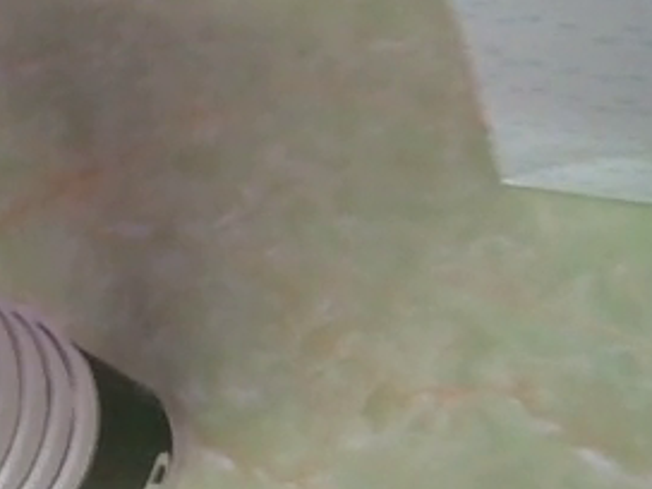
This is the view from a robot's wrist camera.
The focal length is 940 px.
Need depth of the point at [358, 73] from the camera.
17.5 inches

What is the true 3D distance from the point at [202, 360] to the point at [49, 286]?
3.8 inches

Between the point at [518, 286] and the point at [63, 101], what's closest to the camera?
The point at [518, 286]

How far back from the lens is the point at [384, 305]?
16.0 inches

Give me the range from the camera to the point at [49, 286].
18.1 inches

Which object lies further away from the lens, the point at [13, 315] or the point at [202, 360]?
The point at [202, 360]

